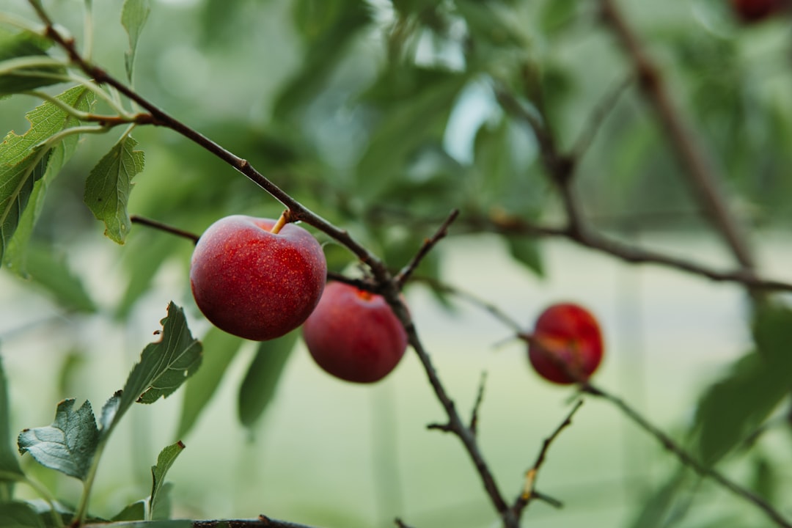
The thin brown branch at (215, 150) appears at a camera distance of 31 centimeters.
Measured along its longest side, the twig at (538, 463) is about 4 centimeters.
Measured across, the ripe red fruit at (257, 276) comes to 4 centimeters.
The twig at (538, 463) sits 37 centimeters from the camera.
